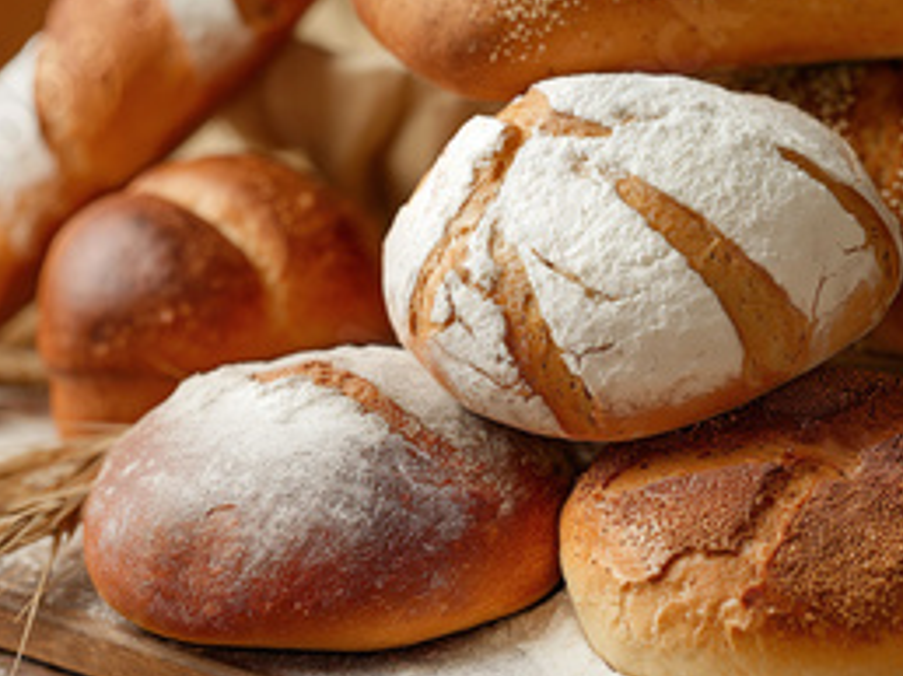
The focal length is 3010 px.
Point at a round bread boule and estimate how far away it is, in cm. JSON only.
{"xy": [635, 253], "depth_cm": 82.3}
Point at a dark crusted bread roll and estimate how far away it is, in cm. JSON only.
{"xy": [824, 548], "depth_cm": 79.9}
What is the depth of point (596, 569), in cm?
82.2
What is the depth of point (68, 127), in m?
0.997
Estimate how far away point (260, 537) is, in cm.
83.3
